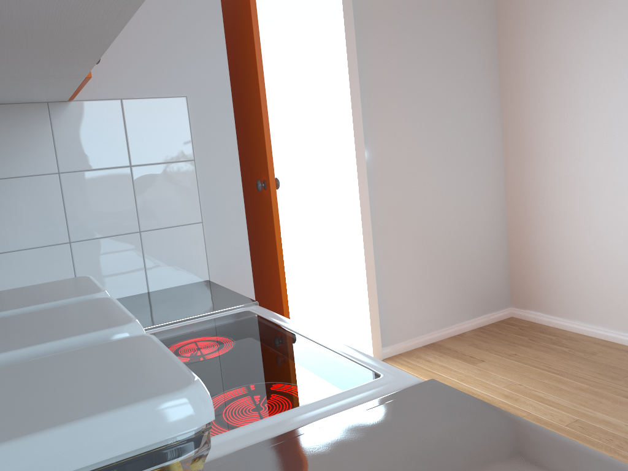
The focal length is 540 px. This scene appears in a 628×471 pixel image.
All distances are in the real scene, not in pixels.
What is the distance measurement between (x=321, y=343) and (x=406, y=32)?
2562 millimetres

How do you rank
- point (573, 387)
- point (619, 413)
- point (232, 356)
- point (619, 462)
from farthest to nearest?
point (573, 387), point (619, 413), point (232, 356), point (619, 462)

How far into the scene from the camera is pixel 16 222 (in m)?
1.40

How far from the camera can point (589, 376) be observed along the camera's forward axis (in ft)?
8.74

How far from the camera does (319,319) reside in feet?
25.2

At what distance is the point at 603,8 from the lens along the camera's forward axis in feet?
9.32

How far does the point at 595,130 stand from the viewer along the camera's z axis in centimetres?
298

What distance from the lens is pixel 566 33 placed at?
304 centimetres

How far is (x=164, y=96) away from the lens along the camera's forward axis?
1.56 meters

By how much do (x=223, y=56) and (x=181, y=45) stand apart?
0.43 ft

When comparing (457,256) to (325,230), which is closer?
(457,256)

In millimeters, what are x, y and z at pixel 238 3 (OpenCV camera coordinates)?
(-189, -725, 1742)

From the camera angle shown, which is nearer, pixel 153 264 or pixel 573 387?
pixel 153 264

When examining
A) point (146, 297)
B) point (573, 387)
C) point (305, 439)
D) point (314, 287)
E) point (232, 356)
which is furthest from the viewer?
point (314, 287)

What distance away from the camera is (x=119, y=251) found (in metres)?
1.52

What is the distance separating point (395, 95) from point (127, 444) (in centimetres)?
309

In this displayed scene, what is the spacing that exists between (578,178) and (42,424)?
11.2 feet

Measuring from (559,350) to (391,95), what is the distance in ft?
5.58

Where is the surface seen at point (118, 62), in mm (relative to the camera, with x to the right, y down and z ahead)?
(-494, -460, 1494)

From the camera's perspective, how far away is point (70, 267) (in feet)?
4.81

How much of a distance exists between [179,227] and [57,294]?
1227 mm

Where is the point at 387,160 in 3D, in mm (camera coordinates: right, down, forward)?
(514, -390, 3098)

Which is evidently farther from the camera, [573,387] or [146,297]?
[573,387]
